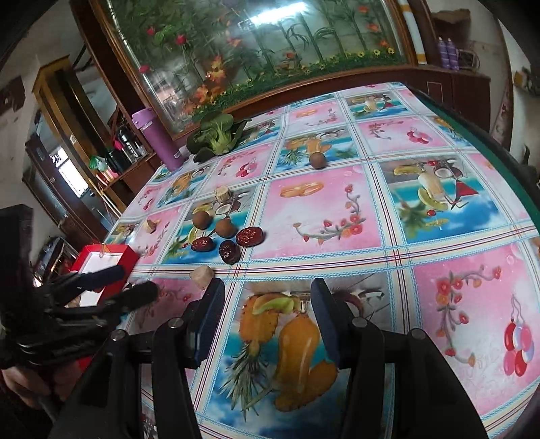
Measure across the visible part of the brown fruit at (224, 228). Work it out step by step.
Real size ≈ 2.3 cm
Opposite edges: (219, 220), (231, 237)
Apparent size = √((231 - 219)² + (237 - 220)²) = 21 px
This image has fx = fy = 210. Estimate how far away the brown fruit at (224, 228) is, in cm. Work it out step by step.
Distance = focal length × real size / apparent size = 210 × 2.3 / 21 = 23.0 cm
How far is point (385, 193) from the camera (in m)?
0.187
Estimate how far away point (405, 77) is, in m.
0.780
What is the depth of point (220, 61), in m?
0.964
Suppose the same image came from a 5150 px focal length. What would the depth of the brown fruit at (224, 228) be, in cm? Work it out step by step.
Distance = focal length × real size / apparent size = 5150 × 2.3 / 21 = 564.0 cm
